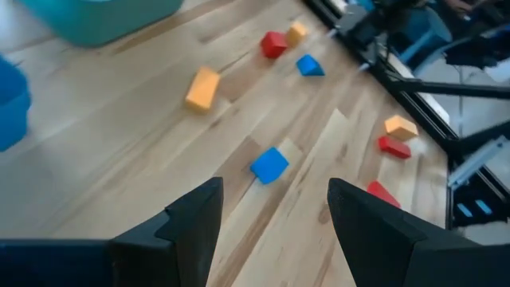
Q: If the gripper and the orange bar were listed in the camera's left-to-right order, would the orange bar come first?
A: yes
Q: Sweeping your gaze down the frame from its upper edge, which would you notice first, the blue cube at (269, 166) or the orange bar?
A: the orange bar
